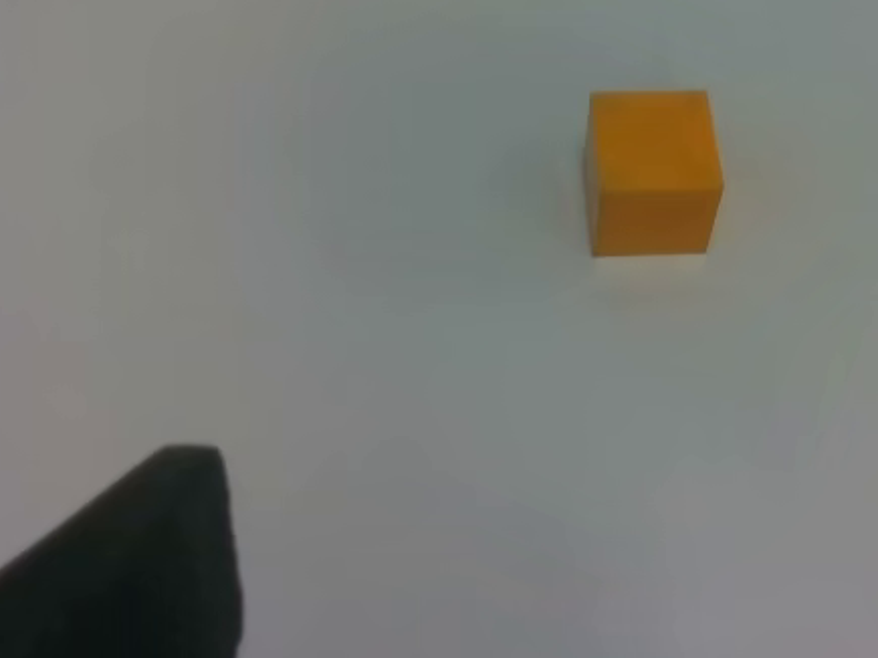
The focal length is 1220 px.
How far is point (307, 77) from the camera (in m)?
0.457
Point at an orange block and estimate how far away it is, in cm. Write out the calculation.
Pixel: (652, 170)
Opposite edges: (651, 94), (656, 253)
Size in the image = √((656 - 651)² + (253 - 94)²) = 159 px
Physical size ≈ 5.4 cm
Depth = focal length × physical size / size in the image = 1220 × 5.4 / 159 = 41.4 cm
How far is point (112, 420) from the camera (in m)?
0.376
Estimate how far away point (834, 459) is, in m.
0.384
